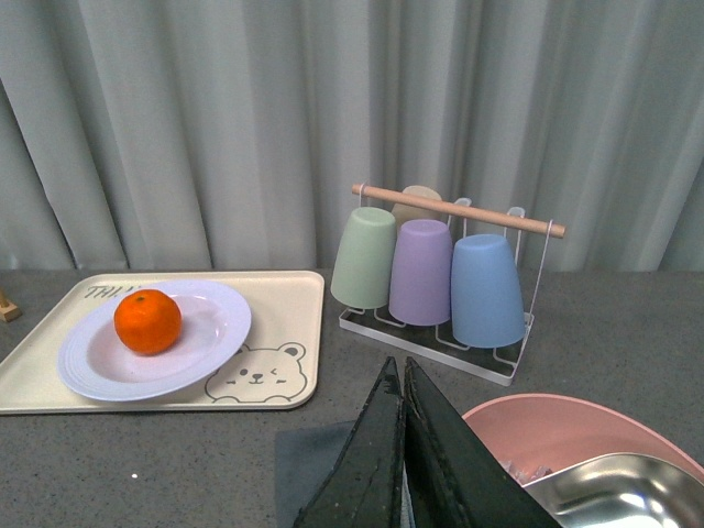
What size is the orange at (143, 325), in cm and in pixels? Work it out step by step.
Actual size ≈ 7.4 cm
Edge pixels: (125, 344), (171, 298)
Size in the image = √((171 − 125)² + (344 − 298)²) = 65 px
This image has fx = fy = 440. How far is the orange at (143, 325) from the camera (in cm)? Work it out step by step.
Distance from the camera = focal length × actual size / size in the image = 440 × 7.4 / 65 = 50.1 cm
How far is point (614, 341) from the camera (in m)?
0.57
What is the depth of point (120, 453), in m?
0.43
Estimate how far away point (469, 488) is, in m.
0.06
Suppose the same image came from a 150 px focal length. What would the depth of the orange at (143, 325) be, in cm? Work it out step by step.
Distance from the camera = focal length × actual size / size in the image = 150 × 7.4 / 65 = 17.1 cm
